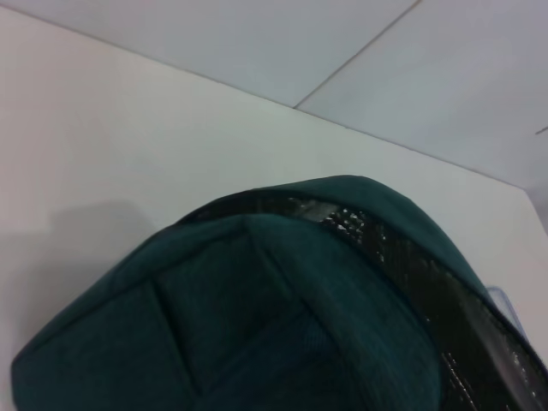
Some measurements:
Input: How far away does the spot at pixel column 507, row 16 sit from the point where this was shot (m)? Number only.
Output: 0.474
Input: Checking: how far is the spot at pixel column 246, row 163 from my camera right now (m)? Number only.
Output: 0.451
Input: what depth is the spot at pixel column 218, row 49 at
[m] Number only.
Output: 0.441
